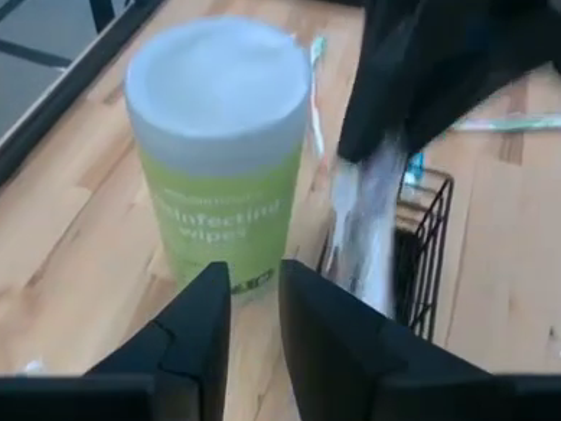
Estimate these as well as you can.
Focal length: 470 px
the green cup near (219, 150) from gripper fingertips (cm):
13.7
